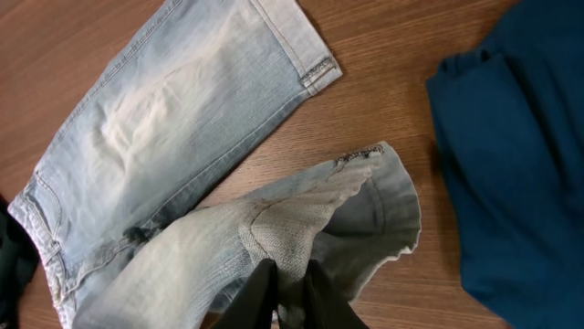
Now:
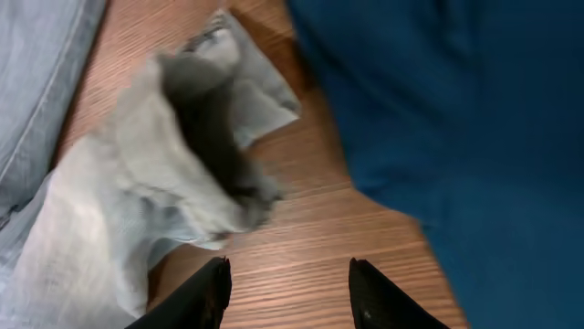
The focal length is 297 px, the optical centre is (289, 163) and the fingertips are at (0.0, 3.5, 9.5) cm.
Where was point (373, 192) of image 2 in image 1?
[482, 297]
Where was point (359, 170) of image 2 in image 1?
[471, 275]
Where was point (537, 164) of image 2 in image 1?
out of view
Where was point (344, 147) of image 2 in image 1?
[462, 254]
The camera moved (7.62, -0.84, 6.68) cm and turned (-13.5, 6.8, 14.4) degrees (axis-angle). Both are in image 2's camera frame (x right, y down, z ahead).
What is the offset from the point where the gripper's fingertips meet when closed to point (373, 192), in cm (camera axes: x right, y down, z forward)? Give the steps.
Same point in image 1: (482, 297)
Lens distortion: small
Without the rotation = (482, 297) rotated by (13.5, -6.8, -14.4) degrees = (442, 174)
Shift in x = 442 - 373 = 69 px
Pixels from centre = 442 - 289 = 153 px
Depth = (focal length · move right - pixels from centre · move ahead) / shift = (297 · 7.62 - 153 · 6.68) / 69 = (2263.14 - 1022.04) / 69 = 1241.1 / 69 = 18.0 cm
Right of the camera = (x - centre x) · depth / focal length = (373 - 289) · 18.0 / 297 = 5.1 cm
Down from the camera = (y - centre y) · depth / focal length = (192 - 163) · 18.0 / 297 = 1.8 cm
Offset = (right, down, depth) - fingertips = (5.1, 1.8, 18.0) - (0.0, 3.5, 9.5) = (5.1, -1.7, 8.5) cm
Would the fingertips close on that exact spot? no
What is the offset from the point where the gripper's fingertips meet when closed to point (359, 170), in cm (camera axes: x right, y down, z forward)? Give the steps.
Same point in image 1: (471, 275)
Lens distortion: small
Without the rotation = (471, 275) rotated by (13.5, -6.8, -14.4) degrees = (431, 158)
Shift in x = 431 - 359 = 72 px
Pixels from centre = 431 - 289 = 142 px
Depth = (focal length · move right - pixels from centre · move ahead) / shift = (297 · 7.62 - 142 · 6.68) / 72 = (2263.14 - 948.56) / 72 = 1314.58 / 72 = 18.3 cm
Right of the camera = (x - centre x) · depth / focal length = (359 - 289) · 18.3 / 297 = 4.3 cm
Down from the camera = (y - centre y) · depth / focal length = (170 - 163) · 18.3 / 297 = 0.4 cm
Offset = (right, down, depth) - fingertips = (4.3, 0.4, 18.3) - (0.0, 3.5, 9.5) = (4.3, -3.1, 8.8) cm
Would the fingertips close on that exact spot? no
